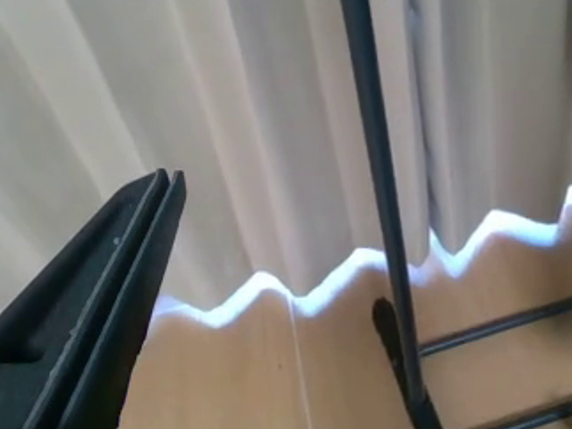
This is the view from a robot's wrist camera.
[request] Pixel (564, 46) — depth? (Unit: cm)
[reply] 76.6
[request] Which sits in front relative to the camera, pixel (448, 116) or pixel (332, 275)?
[reply] pixel (448, 116)
[request] Please tell me whether pixel (569, 304) or pixel (562, 54) is farther from the camera.
[reply] pixel (569, 304)
[request] Tell me the distance from the viewpoint to pixel (319, 32). (Unit: cm)
[reply] 70.3
[request] So how far away from us is pixel (340, 210) in this picture? (Unit: cm)
[reply] 91.6
[request] Length of the straight line joining pixel (340, 210) and pixel (562, 54)? (Unit: cm)
[reply] 40.0
